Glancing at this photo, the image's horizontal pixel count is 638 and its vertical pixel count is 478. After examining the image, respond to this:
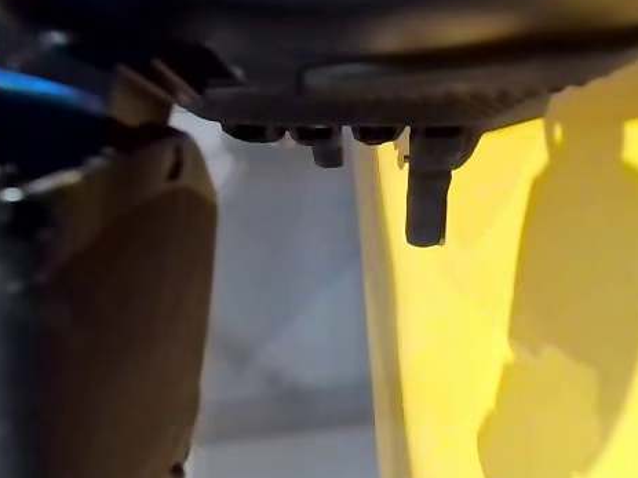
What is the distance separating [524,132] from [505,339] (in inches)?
2.62

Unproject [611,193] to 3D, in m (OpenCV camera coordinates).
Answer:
(0.062, -0.010, 0.086)

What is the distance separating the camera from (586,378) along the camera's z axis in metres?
0.100

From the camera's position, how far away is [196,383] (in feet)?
0.241

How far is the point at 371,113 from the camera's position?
0.231 feet

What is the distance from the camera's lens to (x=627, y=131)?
0.264 feet

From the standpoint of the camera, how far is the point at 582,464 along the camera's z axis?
105 millimetres

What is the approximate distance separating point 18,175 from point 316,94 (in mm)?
42

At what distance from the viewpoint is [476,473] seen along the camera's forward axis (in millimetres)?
170

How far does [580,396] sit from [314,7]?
0.109 meters

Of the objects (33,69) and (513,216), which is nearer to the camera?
(33,69)

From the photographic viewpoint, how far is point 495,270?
0.136m

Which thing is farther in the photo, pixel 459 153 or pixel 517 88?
pixel 459 153

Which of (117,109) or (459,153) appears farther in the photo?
(459,153)

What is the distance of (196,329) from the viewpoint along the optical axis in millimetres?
70

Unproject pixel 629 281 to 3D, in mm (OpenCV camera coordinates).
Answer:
(65, 9, 85)

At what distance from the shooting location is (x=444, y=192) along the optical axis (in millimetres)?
103

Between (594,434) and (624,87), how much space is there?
8.0cm

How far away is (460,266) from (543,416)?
0.195 ft

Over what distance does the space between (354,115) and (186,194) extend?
0.032 m

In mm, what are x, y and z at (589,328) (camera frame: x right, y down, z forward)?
(64, 21, 97)

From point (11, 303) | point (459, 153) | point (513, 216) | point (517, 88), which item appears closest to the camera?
point (11, 303)

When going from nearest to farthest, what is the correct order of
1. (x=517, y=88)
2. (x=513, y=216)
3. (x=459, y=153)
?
(x=517, y=88)
(x=459, y=153)
(x=513, y=216)
